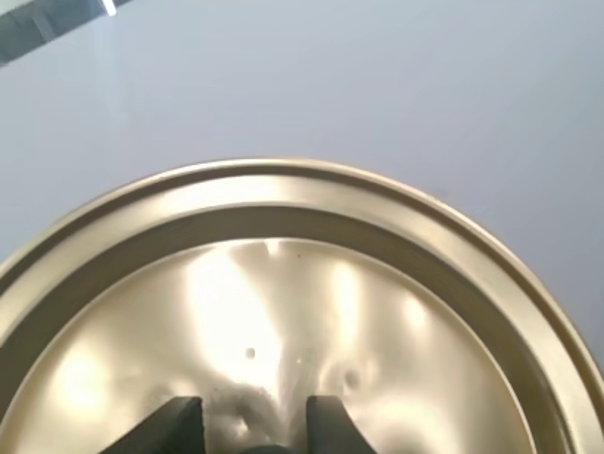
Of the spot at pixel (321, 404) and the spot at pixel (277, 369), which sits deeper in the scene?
Of the spot at pixel (321, 404) and the spot at pixel (277, 369), the more remote from the camera is the spot at pixel (277, 369).
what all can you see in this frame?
A big round gold metal pan or lid, and the dark tips of the gripper at the bottom edge.
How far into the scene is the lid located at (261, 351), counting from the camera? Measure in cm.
From the lens, the lid located at (261, 351) is about 14.3 centimetres away.
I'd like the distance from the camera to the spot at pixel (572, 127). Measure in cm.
From where the picture was taken, the spot at pixel (572, 127) is about 52.7 centimetres away.
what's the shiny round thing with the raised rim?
a gold metal pan or lid
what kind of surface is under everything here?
A plain, smooth, light grey-blue surface.
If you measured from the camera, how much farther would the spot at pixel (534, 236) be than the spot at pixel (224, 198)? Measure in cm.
The front-to-back separation from the spot at pixel (224, 198) back to the spot at pixel (534, 236) is 38.1 centimetres.
